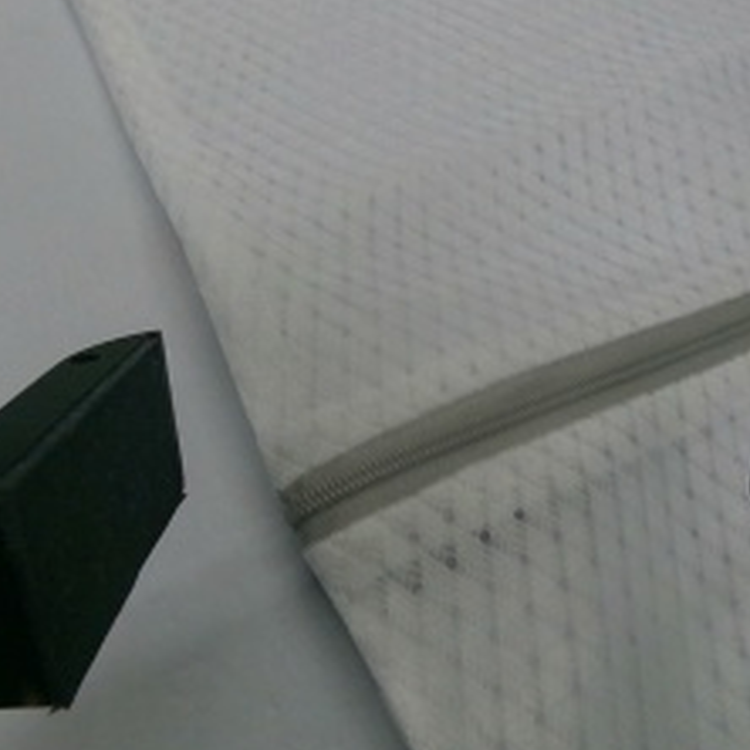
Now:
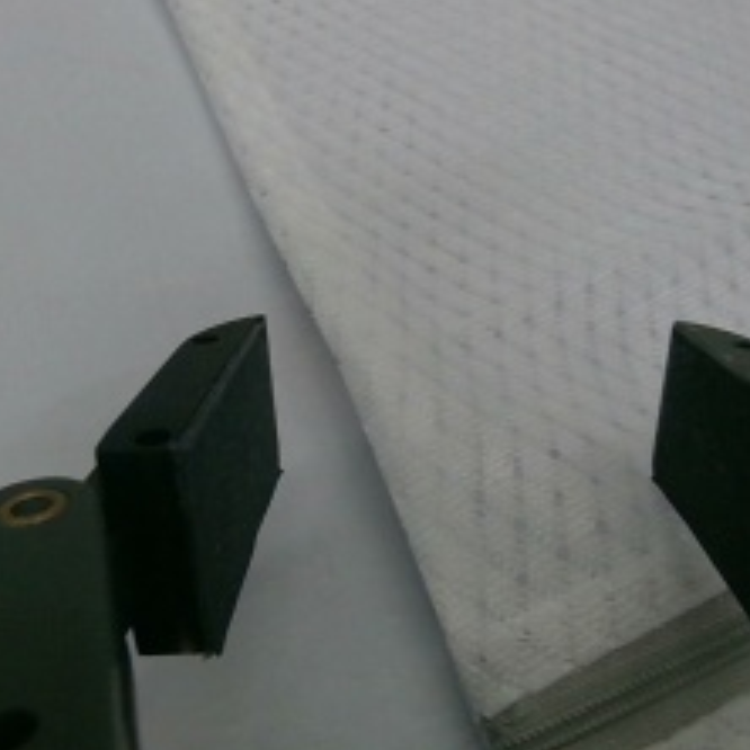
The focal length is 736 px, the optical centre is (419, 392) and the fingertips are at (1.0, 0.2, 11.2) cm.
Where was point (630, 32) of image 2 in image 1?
out of view
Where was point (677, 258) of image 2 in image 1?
[473, 167]
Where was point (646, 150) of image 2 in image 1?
[462, 89]
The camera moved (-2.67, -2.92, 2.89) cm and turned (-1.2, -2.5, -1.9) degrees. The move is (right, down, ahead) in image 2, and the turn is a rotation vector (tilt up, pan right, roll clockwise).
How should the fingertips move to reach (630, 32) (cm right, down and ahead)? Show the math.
Same point in image 1: out of view, so can't triangulate
Estimated depth: about 17.6 cm
Right of the camera = (x - centre x) * depth / focal length = (630 - 419) * 17.6 / 736 = 5.0 cm
Down from the camera = (y - centre y) * depth / focal length = (32 - 392) * 17.6 / 736 = -8.6 cm
Offset = (right, down, depth) - fingertips = (5.0, -8.6, 17.6) - (1.0, 0.2, 11.2) = (4.0, -8.8, 6.4) cm
Would the fingertips close on that exact spot? no
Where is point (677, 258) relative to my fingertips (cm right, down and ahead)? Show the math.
Same point in image 1: (473, 167)
Lens distortion: small
Corrected for the turn = (473, 167) rotated by (1.2, 2.5, 1.9) degrees = (514, 151)
Shift in x = 514 - 677 = -163 px
Pixels from centre = 514 - 419 = 95 px
Depth = (focal length * move right - pixels from centre * move ahead) / shift = (736 * (-2.67) - 95 * 2.89) / (-163) = (-1965.12 - 274.55) / (-163) = -2239.67 / (-163) = 13.7 cm
Right of the camera = (x - centre x) * depth / focal length = (677 - 419) * 13.7 / 736 = 4.8 cm
Down from the camera = (y - centre y) * depth / focal length = (258 - 392) * 13.7 / 736 = -2.5 cm
Offset = (right, down, depth) - fingertips = (4.8, -2.5, 13.7) - (1.0, 0.2, 11.2) = (3.8, -2.7, 2.5) cm
Would the fingertips close on that exact spot? no
